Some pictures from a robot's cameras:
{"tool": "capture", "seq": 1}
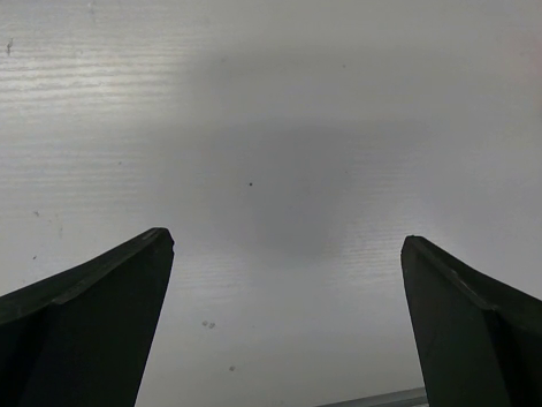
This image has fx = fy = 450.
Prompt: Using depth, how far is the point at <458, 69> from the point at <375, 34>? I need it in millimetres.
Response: 67

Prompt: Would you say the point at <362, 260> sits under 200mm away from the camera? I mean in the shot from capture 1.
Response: Nope.

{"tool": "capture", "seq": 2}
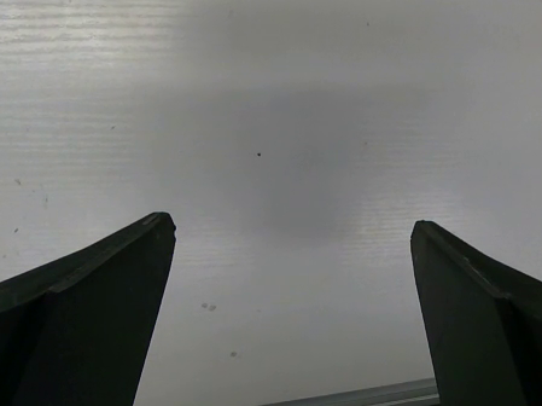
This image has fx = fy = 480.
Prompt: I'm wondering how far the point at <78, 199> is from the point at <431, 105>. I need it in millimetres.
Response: 217

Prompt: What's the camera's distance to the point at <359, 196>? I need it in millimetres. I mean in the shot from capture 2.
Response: 301

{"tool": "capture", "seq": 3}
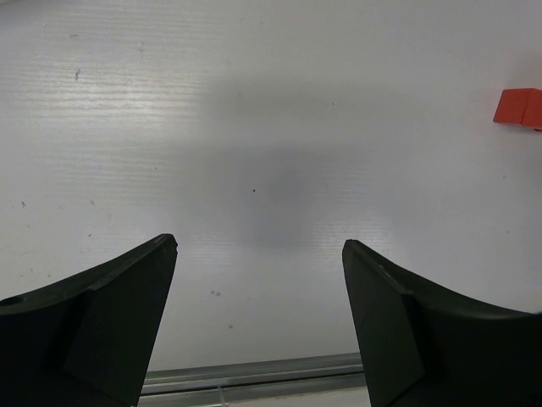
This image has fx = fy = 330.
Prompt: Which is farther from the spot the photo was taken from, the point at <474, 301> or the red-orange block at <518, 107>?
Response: red-orange block at <518, 107>

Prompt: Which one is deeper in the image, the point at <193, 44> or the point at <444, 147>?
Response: point at <444, 147>

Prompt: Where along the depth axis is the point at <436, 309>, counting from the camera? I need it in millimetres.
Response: 69

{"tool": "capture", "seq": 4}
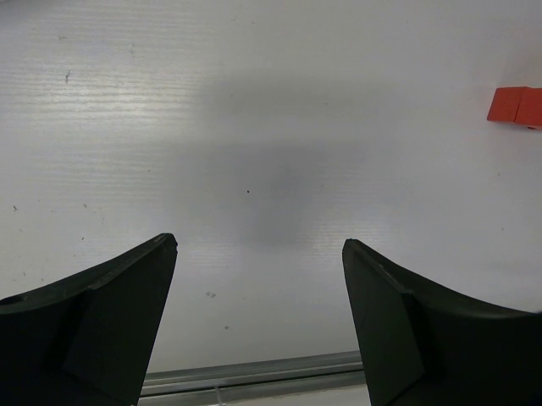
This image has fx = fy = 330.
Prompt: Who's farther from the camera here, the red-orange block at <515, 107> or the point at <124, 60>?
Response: red-orange block at <515, 107>

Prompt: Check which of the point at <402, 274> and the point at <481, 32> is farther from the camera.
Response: point at <481, 32>

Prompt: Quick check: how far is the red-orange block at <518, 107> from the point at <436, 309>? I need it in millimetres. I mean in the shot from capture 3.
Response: 305

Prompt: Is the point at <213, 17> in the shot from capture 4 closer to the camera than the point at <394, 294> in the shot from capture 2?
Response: Yep.

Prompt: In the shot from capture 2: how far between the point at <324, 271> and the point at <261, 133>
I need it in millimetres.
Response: 101

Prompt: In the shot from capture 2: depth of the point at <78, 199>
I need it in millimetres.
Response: 275

